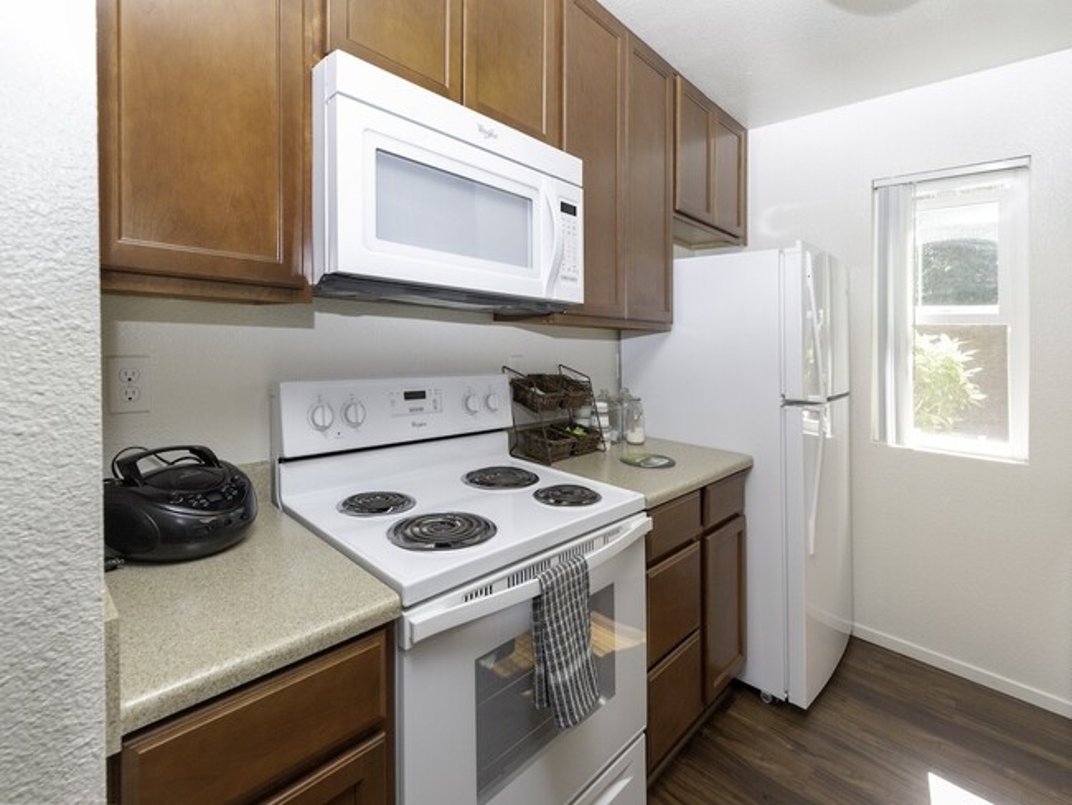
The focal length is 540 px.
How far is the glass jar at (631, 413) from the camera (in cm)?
220.5
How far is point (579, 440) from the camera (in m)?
2.014
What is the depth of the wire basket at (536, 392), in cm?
189.7
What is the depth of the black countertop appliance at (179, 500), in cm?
98.3
